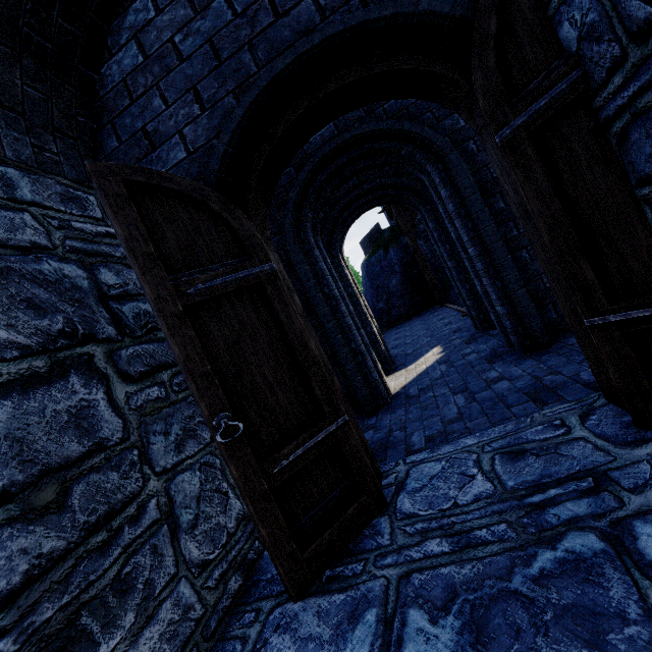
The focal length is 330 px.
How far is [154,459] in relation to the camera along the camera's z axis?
1895mm

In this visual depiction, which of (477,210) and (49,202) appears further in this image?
(477,210)

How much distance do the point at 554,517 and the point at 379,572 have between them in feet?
2.99

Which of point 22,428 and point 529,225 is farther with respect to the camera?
point 529,225

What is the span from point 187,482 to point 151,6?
3.23 m

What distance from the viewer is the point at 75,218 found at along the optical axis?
2.14 m

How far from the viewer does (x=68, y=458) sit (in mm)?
1507

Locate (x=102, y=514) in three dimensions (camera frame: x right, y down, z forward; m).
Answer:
(-1.05, 0.89, 1.53)

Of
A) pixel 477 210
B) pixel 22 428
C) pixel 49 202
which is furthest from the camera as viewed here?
pixel 477 210

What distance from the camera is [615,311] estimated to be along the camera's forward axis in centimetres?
169

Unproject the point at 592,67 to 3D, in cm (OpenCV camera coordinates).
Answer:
(114, -110, 139)

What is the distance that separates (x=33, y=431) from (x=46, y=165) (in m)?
1.72

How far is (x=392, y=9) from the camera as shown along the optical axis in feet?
5.95

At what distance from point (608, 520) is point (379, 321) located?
14.3m

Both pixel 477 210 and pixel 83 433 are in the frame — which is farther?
pixel 477 210

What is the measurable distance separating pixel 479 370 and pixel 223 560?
3.35 metres

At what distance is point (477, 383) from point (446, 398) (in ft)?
1.27

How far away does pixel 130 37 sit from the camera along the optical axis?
91.9 inches

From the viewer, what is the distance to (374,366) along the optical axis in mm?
4715

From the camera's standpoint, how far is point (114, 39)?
2365 millimetres

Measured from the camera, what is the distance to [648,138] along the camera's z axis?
130cm

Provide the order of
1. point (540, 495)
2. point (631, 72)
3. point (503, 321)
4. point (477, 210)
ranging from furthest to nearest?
point (503, 321)
point (477, 210)
point (540, 495)
point (631, 72)

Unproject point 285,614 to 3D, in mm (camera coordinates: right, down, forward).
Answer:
(-214, 1537, 1734)
